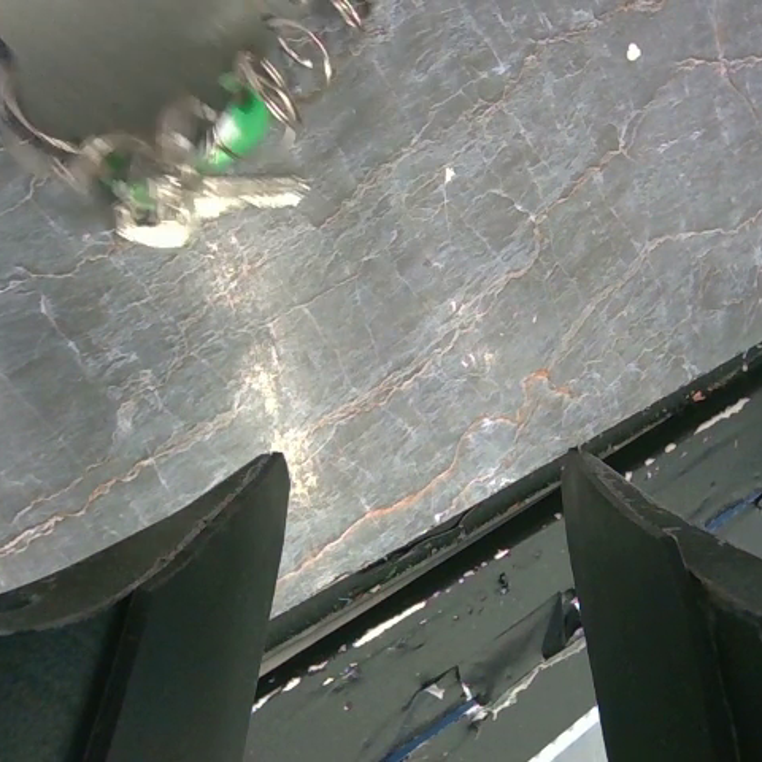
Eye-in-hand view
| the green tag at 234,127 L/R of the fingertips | left |
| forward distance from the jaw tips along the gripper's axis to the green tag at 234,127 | 3.7 inches |
